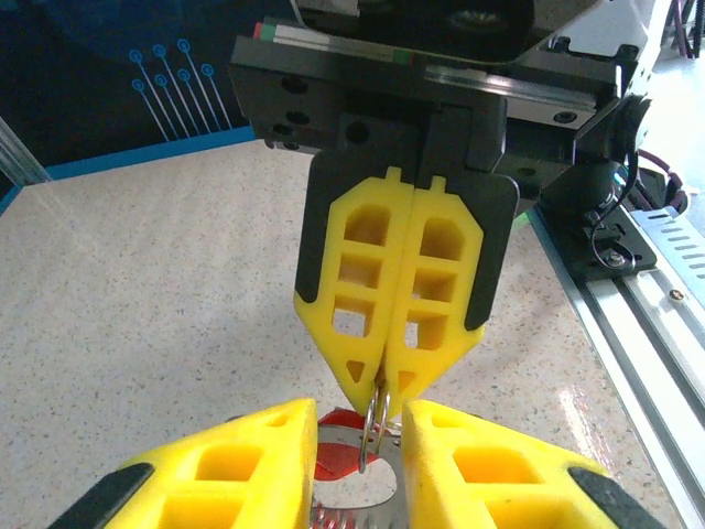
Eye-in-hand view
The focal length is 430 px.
what depth is the spot at pixel (17, 392) at
I need it in inches. Just the number.
Answer:
15.6
Which one is farther, camera-wise: the spot at pixel (397, 165) or the spot at pixel (75, 288)?
Answer:
spot at pixel (75, 288)
Which of the spot at pixel (570, 363) or the spot at pixel (117, 47) is the shorter distance from the camera?
Answer:
spot at pixel (570, 363)
How far away does the spot at pixel (270, 471) sit from the point where this was shot? I need it in inches. Just the number.
Answer:
2.5
does the spot at pixel (615, 63) exceed 24 inches in distance from the camera
Answer:
No
